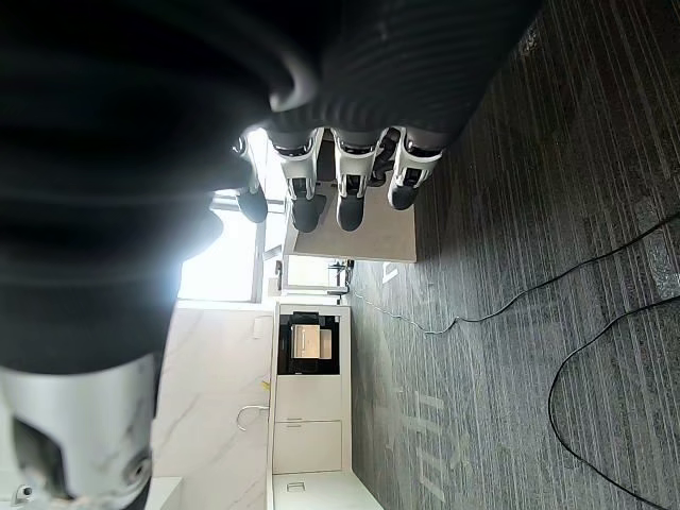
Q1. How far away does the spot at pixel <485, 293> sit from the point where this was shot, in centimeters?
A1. approximately 114.4 centimeters

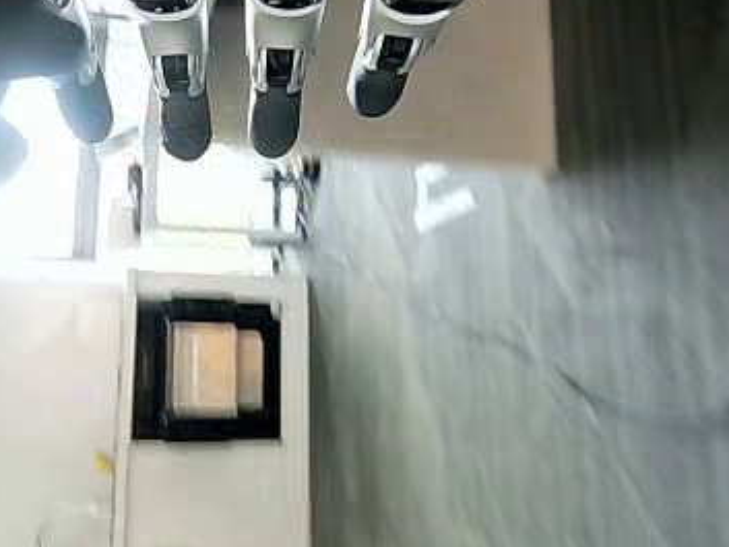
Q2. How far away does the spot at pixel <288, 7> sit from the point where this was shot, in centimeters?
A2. approximately 15.8 centimeters

